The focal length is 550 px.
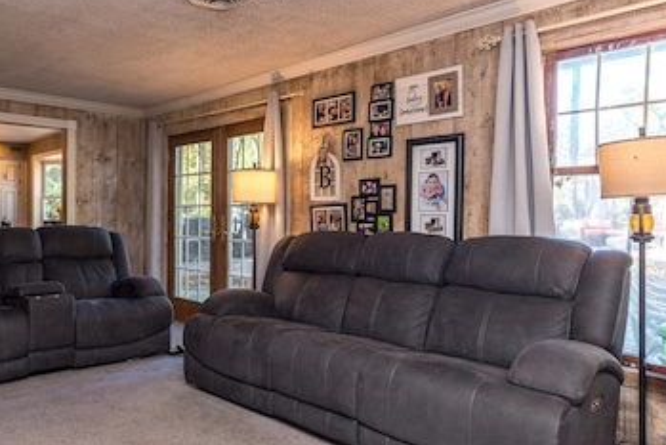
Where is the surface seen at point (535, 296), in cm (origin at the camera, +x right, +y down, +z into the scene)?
(94, 36, 292)

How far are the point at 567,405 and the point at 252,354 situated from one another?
61.8 inches

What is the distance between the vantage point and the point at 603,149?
2817 mm

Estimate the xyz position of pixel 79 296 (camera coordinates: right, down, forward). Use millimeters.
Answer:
(-2095, 617, 4268)

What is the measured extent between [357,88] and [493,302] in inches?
78.2

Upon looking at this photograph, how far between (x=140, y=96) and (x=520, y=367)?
15.0 ft

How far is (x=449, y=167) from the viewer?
3.74 m

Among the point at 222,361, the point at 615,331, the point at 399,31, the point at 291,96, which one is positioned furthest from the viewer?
the point at 291,96

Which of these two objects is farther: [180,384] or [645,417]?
[180,384]

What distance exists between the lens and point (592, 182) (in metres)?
3.34

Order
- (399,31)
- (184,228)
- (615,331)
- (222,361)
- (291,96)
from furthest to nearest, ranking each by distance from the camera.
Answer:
(184,228) > (291,96) > (399,31) > (222,361) > (615,331)

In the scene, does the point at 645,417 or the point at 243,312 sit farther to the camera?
the point at 243,312

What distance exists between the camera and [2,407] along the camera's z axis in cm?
293

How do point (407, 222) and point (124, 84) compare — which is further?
point (124, 84)

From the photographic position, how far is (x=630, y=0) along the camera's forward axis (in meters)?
3.12

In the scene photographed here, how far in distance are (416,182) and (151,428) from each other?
2289mm

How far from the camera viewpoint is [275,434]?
2868 mm

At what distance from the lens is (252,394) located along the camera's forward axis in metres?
3.11

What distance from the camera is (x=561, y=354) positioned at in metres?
2.32

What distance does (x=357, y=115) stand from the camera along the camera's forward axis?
424cm

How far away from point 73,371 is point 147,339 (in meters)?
0.64

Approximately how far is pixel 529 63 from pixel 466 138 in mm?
564

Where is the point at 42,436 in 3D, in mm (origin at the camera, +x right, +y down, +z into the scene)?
(-1463, 1082, 2587)
